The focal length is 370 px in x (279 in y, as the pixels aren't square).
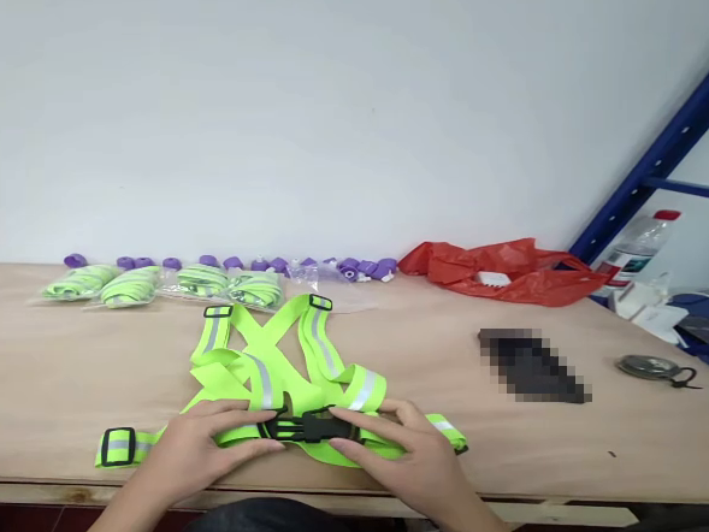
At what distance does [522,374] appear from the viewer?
1.782 feet

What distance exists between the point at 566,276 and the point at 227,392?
0.73 m

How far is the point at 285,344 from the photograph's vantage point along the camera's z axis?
0.52 meters

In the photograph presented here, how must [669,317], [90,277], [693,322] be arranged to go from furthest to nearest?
1. [693,322]
2. [669,317]
3. [90,277]

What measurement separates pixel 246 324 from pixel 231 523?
34.4cm

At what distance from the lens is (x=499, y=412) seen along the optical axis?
48.1cm

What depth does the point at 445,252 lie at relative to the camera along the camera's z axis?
2.674 ft

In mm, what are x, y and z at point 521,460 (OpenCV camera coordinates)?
(169, 268, 412)

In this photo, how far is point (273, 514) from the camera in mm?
312

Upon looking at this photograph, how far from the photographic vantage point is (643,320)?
2.631 ft

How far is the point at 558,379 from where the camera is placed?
0.55 meters

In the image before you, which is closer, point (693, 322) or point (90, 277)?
point (90, 277)

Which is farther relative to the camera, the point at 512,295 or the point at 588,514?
the point at 512,295

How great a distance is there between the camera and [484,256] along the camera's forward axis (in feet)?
2.96

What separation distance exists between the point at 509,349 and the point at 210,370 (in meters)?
0.40

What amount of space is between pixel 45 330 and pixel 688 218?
1.16 meters

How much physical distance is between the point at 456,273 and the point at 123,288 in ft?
2.05

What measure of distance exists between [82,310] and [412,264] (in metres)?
0.65

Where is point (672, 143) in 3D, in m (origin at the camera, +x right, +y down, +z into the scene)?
(0.470, -0.234, 0.852)

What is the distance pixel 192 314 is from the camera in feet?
1.88

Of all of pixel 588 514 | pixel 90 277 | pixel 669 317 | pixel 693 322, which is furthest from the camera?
pixel 693 322

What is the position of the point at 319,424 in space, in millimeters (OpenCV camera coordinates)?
(-29, 197, 330)
